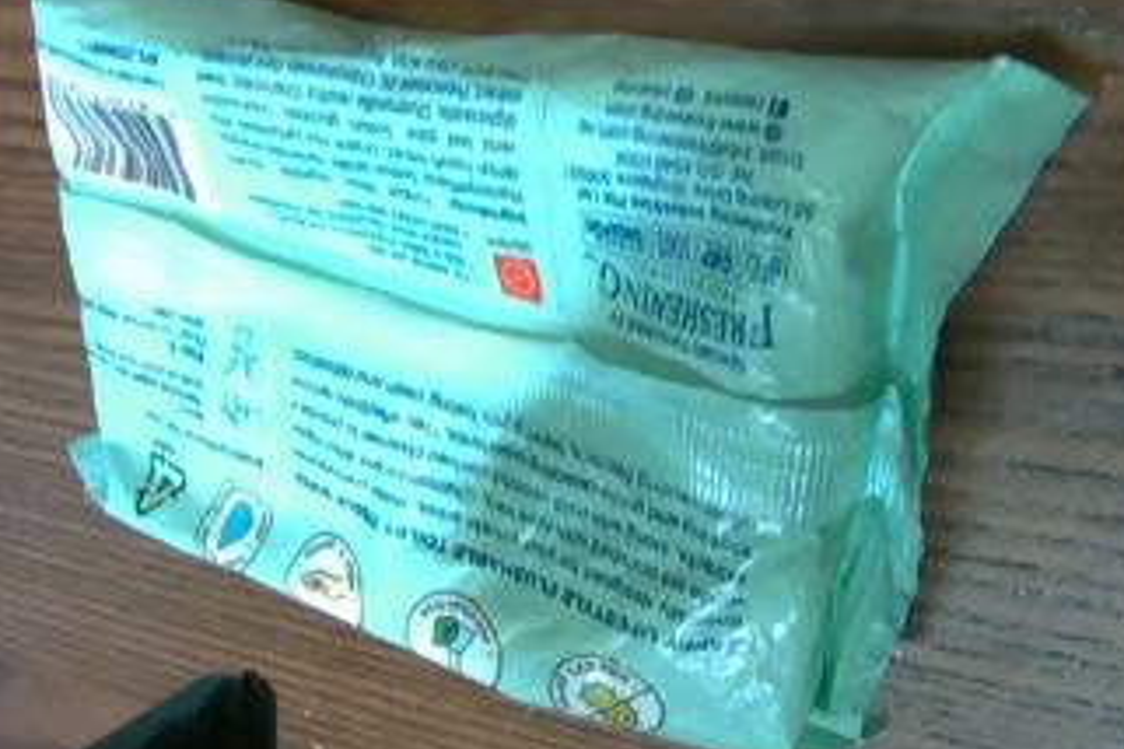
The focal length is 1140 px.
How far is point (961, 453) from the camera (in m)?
0.125
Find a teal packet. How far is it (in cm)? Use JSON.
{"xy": [519, 281], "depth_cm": 11.4}
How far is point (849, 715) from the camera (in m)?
0.113
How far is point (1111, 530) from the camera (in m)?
0.121
